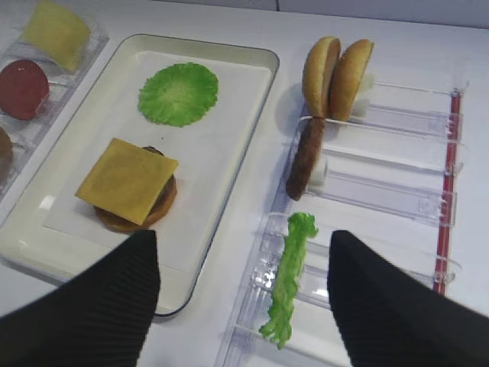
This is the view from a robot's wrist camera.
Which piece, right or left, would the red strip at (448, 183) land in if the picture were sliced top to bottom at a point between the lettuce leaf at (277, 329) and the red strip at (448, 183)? Right
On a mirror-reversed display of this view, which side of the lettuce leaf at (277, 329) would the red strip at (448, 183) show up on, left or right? Left
